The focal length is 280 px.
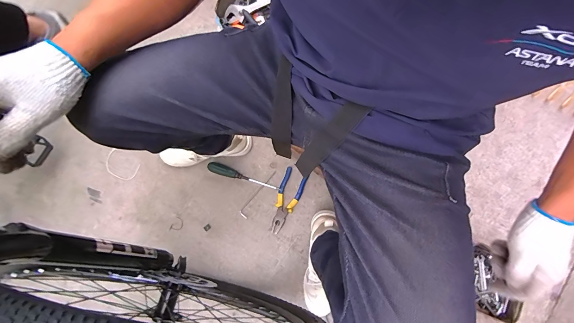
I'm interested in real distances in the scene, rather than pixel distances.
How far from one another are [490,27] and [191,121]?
370 mm

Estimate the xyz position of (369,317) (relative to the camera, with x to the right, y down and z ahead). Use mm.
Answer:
(89, 168, 305)

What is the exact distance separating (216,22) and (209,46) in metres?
0.590

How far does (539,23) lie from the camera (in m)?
0.203

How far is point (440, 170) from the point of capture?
374mm

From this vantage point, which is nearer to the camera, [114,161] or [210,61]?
[210,61]

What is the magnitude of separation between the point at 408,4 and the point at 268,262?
725mm

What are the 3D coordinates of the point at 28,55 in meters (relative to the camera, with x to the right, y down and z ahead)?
(-0.282, -0.115, 0.311)

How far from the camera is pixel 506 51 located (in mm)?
231

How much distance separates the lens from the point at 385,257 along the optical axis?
12.93 inches

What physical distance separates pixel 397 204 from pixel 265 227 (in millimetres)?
530

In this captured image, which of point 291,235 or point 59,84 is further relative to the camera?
point 291,235

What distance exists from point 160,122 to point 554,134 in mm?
1022

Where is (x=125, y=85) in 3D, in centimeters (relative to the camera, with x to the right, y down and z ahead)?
(-21.7, -10.2, 38.2)

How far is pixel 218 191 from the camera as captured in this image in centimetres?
85.7

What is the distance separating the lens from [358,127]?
0.374 m

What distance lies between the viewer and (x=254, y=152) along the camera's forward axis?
0.872 m

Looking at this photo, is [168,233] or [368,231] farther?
[168,233]

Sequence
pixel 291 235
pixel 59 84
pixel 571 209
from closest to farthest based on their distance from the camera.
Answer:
pixel 59 84
pixel 571 209
pixel 291 235

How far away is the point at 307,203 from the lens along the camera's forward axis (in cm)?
82.8

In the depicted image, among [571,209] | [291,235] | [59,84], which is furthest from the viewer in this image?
[291,235]

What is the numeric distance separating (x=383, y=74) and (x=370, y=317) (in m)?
0.261

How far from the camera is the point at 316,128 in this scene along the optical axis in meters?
0.412
